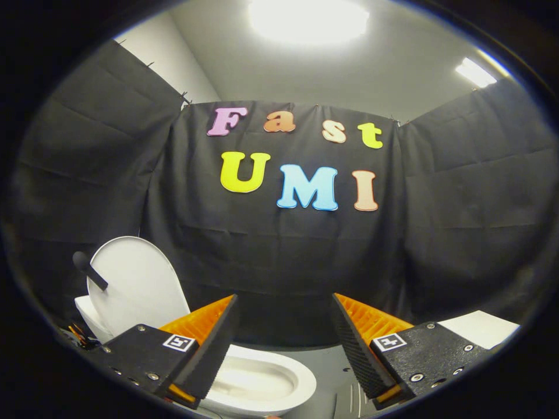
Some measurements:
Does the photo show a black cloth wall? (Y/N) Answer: Y
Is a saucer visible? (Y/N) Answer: N
